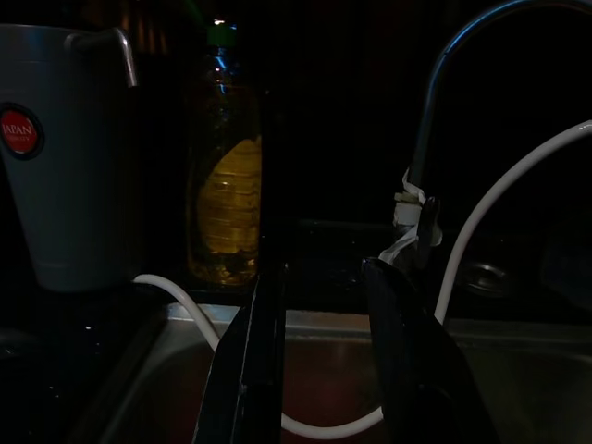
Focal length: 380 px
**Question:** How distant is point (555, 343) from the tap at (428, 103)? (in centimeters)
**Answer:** 28

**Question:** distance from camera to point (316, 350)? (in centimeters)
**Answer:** 38

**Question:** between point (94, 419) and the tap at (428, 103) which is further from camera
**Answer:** tap at (428, 103)

